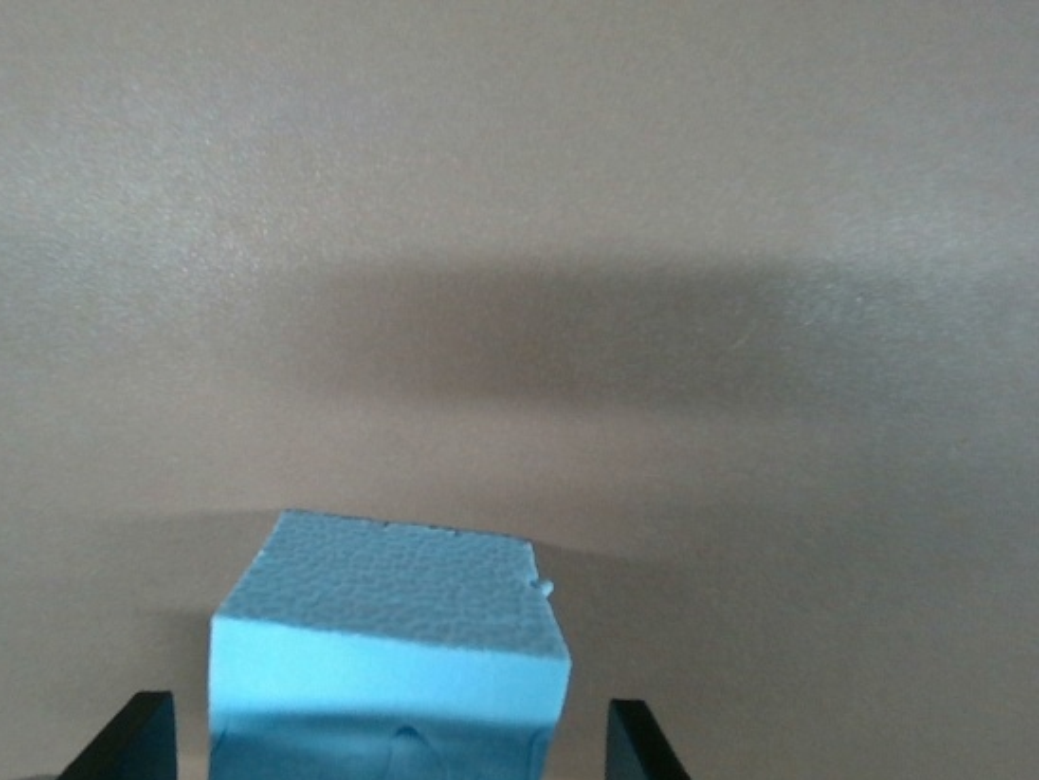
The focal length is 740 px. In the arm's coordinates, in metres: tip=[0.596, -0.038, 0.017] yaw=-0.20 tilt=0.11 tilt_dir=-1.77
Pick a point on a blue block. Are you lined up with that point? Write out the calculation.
Blue block: pixel (383, 760)
Where the gripper would land: (392, 741)
Error right in the image ≈ 0.001 m
Error up in the image ≈ 0.019 m, after correcting for the viewing angle (in raw pixels, the point is below the landing spot)
Image right, in the arm's axes = (cos(yaw), sin(yaw)) = (cos(-0.20), sin(-0.20)) = (0.980, -0.199)
Image up, in the arm's axes = (-sin(yaw), cos(yaw)) = (0.199, 0.980)
Move = error right × image right + error up × image up = 0.001 × (0.980, -0.199) + 0.019 × (0.199, 0.980) = (0.005, 0.018) m
Target = tip + move = (0.596, -0.038) + (0.005, 0.018) = (0.601, -0.020) m
Distance to move = √(0.005² + 0.018²) = 0.019 m
Lined up (within 0.02 m)? 0.019 < 0.02, so yes
